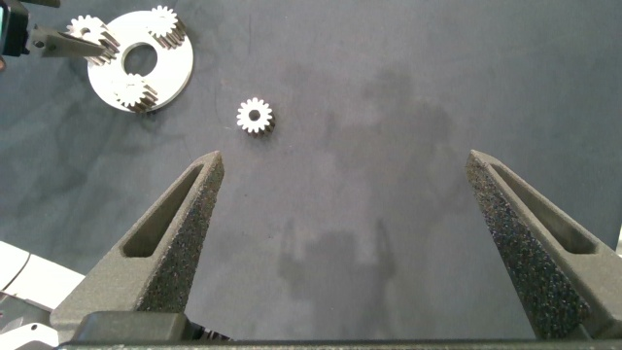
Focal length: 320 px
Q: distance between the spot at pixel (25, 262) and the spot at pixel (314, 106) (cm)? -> 40.6 centimeters
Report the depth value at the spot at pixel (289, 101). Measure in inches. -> 15.8 inches
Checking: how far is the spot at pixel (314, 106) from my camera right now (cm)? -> 39.8 centimeters
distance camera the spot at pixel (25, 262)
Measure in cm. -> 38.8 centimeters
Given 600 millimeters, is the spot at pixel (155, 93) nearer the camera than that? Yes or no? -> yes
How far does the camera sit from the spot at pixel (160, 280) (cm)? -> 7.5 centimeters
